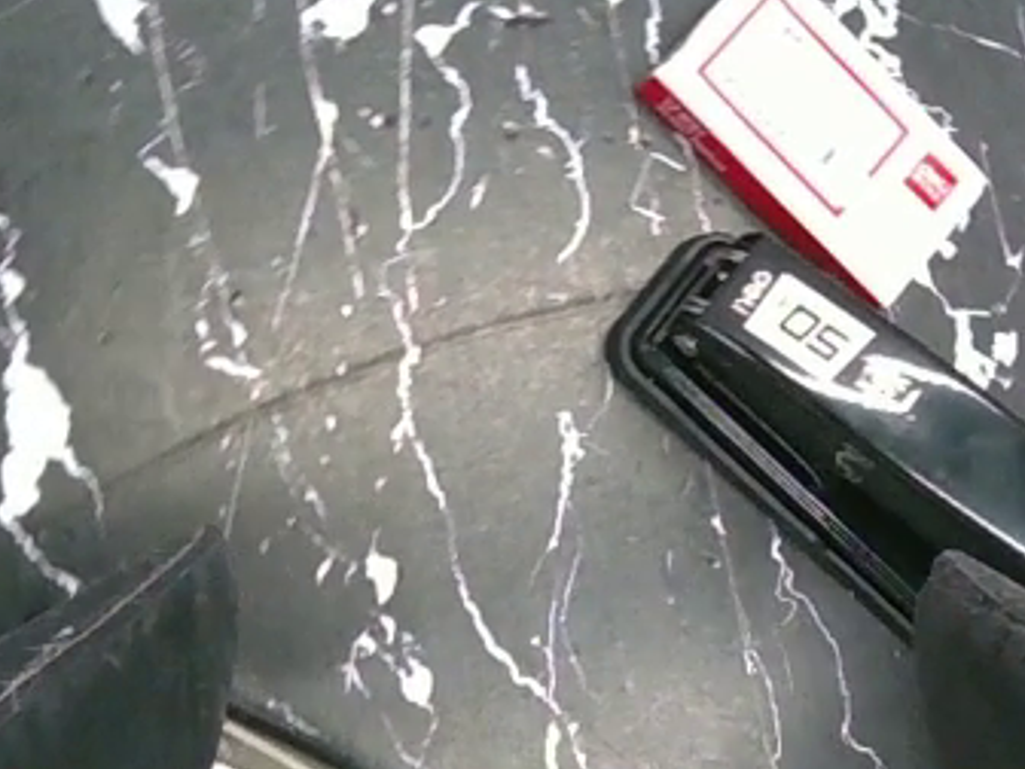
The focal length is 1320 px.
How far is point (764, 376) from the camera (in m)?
0.238
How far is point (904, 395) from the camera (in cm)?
23.7
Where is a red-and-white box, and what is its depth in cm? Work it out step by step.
Pixel: (803, 123)
Edge pixels: (703, 20), (931, 254)
Size in the image = √((931 − 703)² + (254 − 20)²) = 327 px
Physical size ≈ 6.8 cm
Depth = focal length × physical size / size in the image = 1320 × 6.8 / 327 = 27.4 cm
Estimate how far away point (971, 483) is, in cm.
23.4
